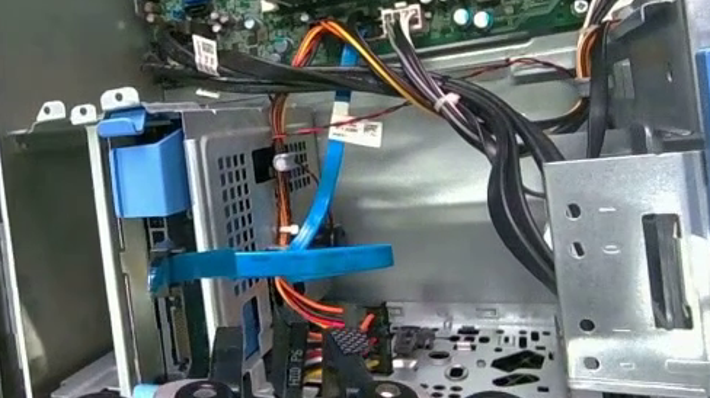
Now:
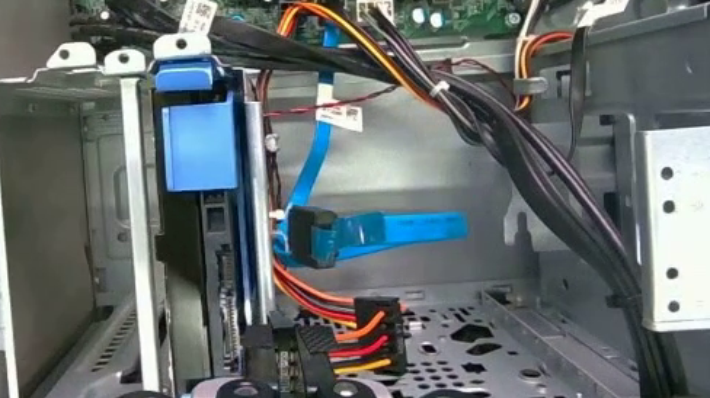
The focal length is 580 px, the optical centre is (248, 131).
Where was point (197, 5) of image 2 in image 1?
[201, 43]
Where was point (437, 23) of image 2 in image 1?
[482, 23]
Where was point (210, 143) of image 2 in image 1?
[145, 178]
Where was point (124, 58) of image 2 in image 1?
[83, 111]
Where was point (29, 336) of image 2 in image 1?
[82, 322]
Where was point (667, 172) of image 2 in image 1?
[574, 209]
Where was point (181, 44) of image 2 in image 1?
[118, 97]
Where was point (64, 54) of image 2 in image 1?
[47, 110]
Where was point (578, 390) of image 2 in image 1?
out of view
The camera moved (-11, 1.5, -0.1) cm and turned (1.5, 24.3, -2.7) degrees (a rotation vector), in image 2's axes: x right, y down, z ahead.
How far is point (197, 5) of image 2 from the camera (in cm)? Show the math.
Same point in image 1: (201, 43)
Lens distortion: small
With the camera's turn undone = (201, 43) rotated by (-1.5, -24.3, 2.7) degrees = (-67, 39)
Parallax in x = -67 - 197 = -264 px
Pixels from centre = -67 - 248 = -315 px
Depth = (focal length * move right - pixels from centre * move ahead) / parallax = (580 * (-11) - (-315) * (-0.1)) / (-264) = (-6380 - 31.5) / (-264) = -6411.5 / (-264) = 24.3 cm
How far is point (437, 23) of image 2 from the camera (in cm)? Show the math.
Same point in image 1: (482, 23)
Lens distortion: small
With the camera's turn undone = (482, 23) rotated by (-1.5, -24.3, 2.7) degrees = (228, 51)
Parallax in x = 228 - 437 = -209 px
Pixels from centre = 228 - 248 = -20 px
Depth = (focal length * move right - pixels from centre * move ahead) / parallax = (580 * (-11) - (-20) * (-0.1)) / (-209) = (-6380 - 2) / (-209) = -6382 / (-209) = 30.5 cm
